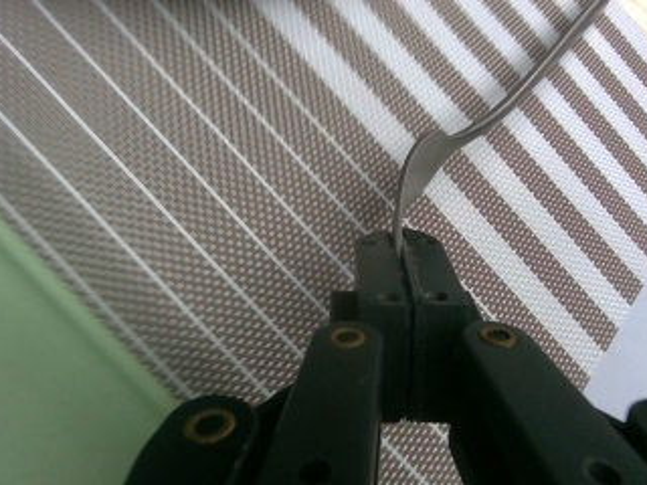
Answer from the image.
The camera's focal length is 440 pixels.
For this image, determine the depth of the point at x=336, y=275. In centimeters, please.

Around 13 cm

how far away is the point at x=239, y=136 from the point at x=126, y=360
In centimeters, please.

Around 7 cm

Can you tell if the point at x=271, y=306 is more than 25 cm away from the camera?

No

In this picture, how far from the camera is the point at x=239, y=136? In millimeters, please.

Around 128 mm

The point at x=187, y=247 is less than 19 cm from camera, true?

Yes

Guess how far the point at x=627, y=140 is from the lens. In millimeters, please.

Around 167 mm

